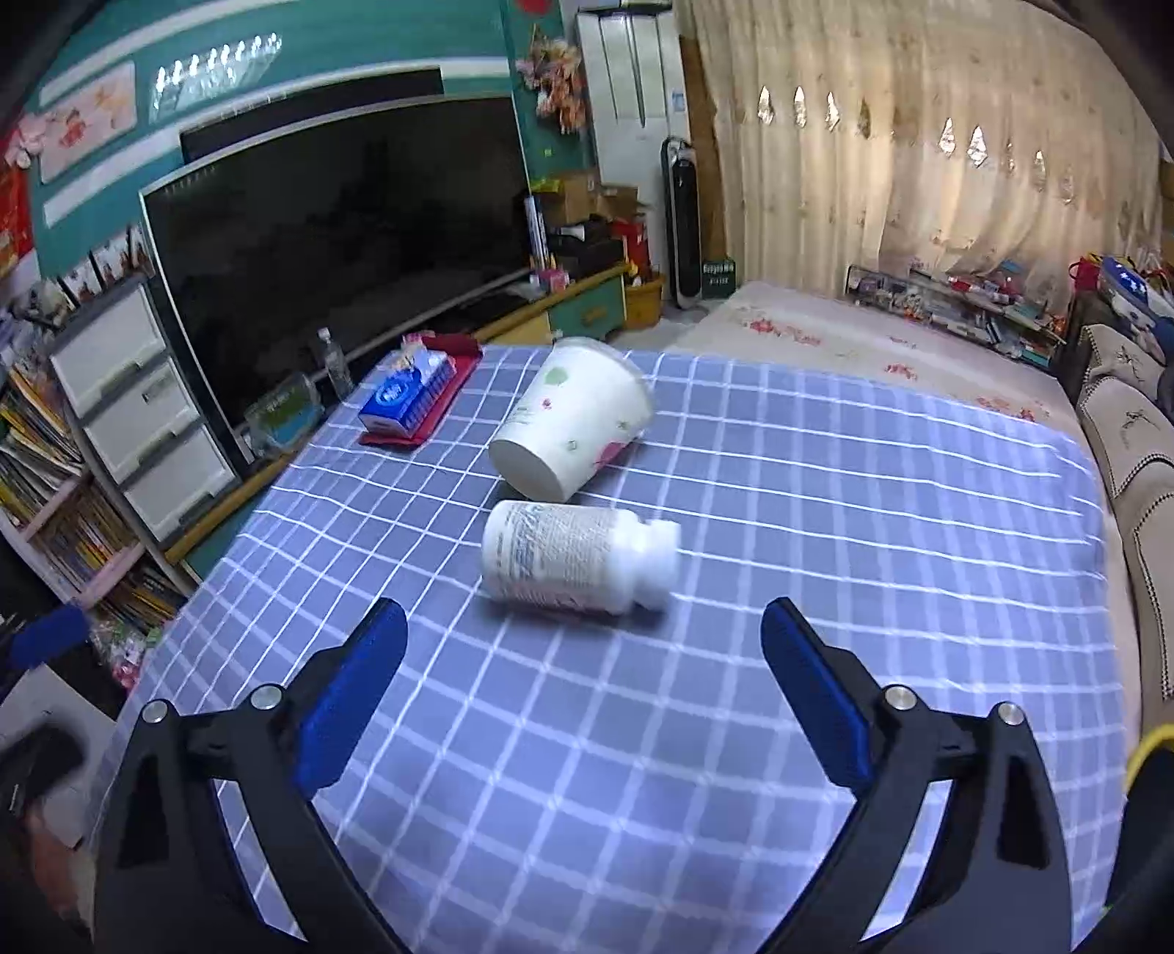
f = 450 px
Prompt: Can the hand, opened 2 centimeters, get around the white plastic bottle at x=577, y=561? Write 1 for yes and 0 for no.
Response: 0

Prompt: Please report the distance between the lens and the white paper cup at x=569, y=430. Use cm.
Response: 25.1 centimeters from the camera.

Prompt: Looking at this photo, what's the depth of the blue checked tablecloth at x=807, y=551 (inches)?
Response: Around 8.6 inches.

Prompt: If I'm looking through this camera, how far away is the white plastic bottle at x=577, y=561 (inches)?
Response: That's 7.5 inches.

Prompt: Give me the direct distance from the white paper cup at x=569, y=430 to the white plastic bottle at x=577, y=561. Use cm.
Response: That's roughly 8.7 centimeters.

